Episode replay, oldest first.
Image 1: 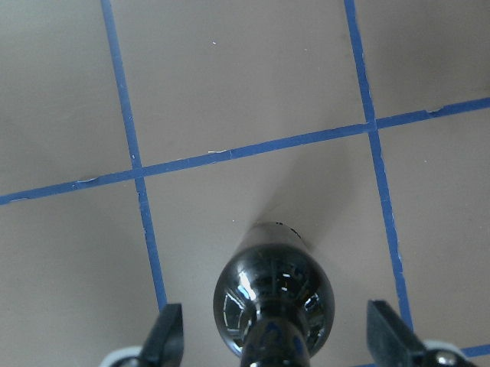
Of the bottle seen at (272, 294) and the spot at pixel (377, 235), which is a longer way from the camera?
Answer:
The spot at pixel (377, 235) sits farther back.
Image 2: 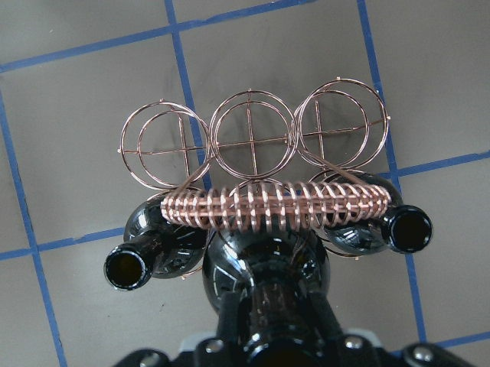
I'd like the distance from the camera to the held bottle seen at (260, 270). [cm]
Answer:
Depth: 16.6 centimeters.
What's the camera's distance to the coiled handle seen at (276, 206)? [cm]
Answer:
It's 13.4 centimeters away.
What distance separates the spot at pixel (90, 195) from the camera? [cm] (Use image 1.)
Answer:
The spot at pixel (90, 195) sits about 37.2 centimeters away.
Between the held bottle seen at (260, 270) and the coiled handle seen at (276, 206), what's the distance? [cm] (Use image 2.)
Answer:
4.6 centimeters or so.
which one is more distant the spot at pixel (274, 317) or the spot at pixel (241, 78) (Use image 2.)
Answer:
That's the spot at pixel (241, 78).
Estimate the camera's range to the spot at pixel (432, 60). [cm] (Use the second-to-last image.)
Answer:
34.8 centimeters, roughly.
